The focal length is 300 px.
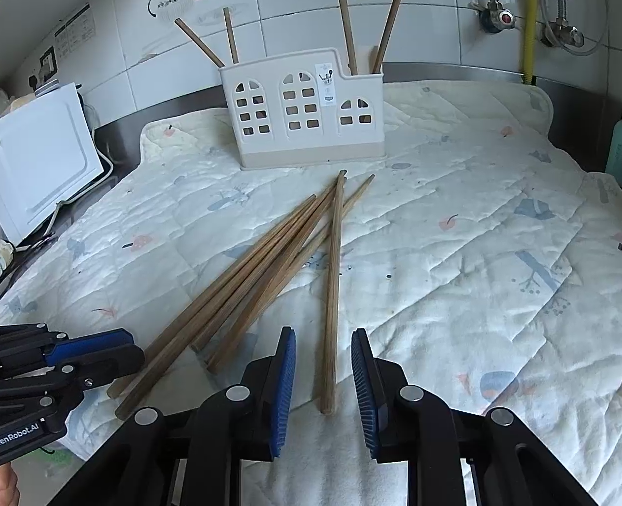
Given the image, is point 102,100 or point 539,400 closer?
point 539,400

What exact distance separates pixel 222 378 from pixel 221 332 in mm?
33

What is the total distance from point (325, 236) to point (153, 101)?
565 millimetres

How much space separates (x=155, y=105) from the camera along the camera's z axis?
1.751ft

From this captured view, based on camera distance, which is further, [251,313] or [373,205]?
[373,205]

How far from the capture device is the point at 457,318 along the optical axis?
0.509 ft

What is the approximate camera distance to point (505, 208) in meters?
0.234

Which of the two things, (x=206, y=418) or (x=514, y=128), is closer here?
(x=206, y=418)

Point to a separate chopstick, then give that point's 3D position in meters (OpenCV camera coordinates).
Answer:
(333, 281), at (0.014, 0.018, 0.190)

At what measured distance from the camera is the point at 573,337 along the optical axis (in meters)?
0.122

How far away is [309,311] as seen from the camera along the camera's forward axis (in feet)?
0.589

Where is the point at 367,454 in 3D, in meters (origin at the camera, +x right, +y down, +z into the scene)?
(0.023, 0.085, 0.106)

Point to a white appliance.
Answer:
[30,157]

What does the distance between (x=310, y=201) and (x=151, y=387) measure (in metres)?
0.207

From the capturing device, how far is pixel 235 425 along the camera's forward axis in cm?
6.7

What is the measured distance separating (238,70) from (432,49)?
0.319 m

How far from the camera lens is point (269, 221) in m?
0.272

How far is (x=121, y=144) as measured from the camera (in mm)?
603

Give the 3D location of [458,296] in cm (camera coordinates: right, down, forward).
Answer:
(8.9, 2.6, 16.8)
